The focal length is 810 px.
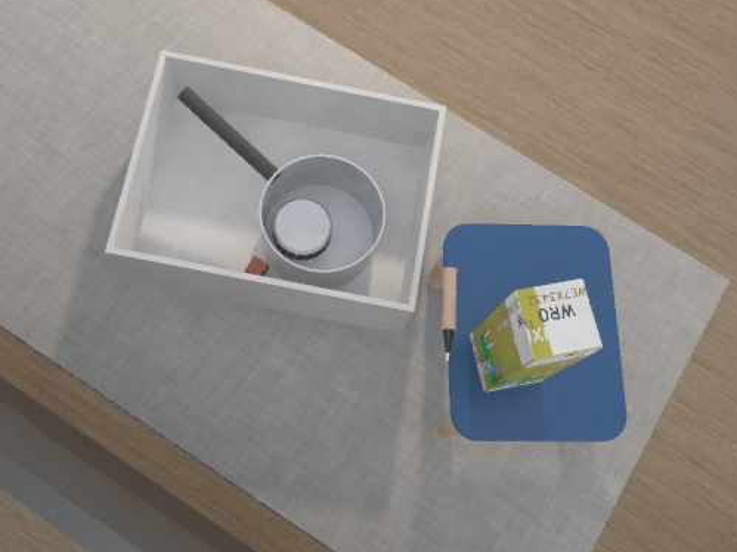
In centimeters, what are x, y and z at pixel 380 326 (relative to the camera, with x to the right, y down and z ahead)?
(1.6, 7.1, 113.0)

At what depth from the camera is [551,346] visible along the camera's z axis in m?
0.796

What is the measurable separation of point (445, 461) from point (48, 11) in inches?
35.61

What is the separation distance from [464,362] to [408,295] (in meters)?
0.128

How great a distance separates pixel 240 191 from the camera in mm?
1181

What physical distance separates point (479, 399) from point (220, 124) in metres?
0.497

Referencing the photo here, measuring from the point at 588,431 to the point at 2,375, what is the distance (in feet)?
4.895

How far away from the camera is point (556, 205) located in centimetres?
123.5

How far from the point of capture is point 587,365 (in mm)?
999

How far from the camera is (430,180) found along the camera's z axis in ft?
3.579

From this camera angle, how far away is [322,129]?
1.226 m

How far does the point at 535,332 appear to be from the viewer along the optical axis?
2.618ft

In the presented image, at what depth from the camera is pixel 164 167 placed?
3.865 feet

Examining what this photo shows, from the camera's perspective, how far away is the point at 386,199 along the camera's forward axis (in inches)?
47.36

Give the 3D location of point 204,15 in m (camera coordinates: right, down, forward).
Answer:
(-0.257, -0.409, 1.265)

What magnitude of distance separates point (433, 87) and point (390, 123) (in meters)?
1.165

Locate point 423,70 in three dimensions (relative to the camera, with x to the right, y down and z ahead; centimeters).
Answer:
(15.4, -58.2, 230.6)

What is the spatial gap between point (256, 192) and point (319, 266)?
147mm
